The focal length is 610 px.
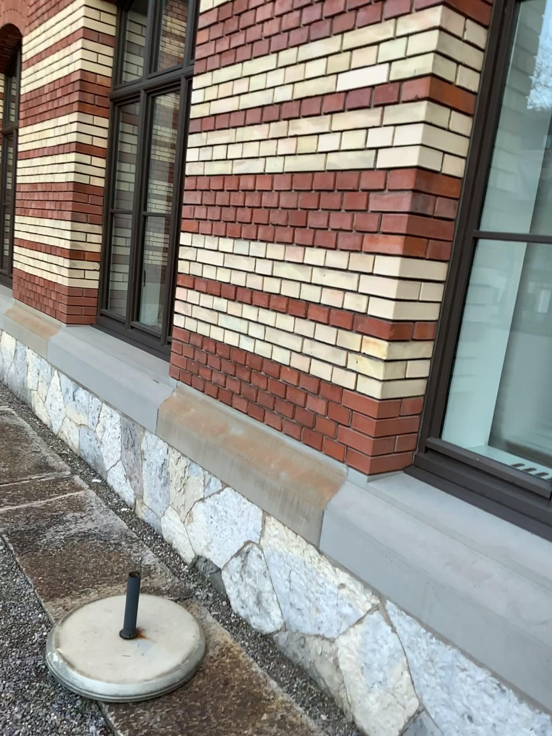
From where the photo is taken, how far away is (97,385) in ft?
13.0

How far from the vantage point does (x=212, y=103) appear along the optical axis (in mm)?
2939

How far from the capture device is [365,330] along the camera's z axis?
2.19 m

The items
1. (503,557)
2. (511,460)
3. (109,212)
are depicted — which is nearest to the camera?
(503,557)

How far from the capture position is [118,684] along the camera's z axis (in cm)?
208

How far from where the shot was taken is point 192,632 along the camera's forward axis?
2.38 metres

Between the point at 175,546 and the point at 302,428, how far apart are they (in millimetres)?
1116

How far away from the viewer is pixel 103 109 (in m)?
4.52

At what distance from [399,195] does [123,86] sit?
313cm

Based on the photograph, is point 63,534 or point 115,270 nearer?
point 63,534

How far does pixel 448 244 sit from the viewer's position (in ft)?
6.80

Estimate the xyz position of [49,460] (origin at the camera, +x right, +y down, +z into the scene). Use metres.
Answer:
(-1.50, 0.66, 4.03)

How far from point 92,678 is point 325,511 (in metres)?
0.99

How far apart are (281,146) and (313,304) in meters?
0.68

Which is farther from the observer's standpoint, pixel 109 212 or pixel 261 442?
pixel 109 212

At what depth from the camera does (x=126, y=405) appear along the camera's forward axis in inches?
144

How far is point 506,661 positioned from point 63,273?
409cm

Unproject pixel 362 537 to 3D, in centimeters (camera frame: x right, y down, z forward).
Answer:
(30, 60, 207)

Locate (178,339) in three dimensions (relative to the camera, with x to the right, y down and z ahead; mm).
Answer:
(-519, -111, 3266)

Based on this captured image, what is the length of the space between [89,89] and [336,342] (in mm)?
3385

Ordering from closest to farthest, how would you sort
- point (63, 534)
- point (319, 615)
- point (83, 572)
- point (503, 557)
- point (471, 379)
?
1. point (503, 557)
2. point (319, 615)
3. point (471, 379)
4. point (83, 572)
5. point (63, 534)

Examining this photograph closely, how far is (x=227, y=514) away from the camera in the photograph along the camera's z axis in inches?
109

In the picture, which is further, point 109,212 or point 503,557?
point 109,212
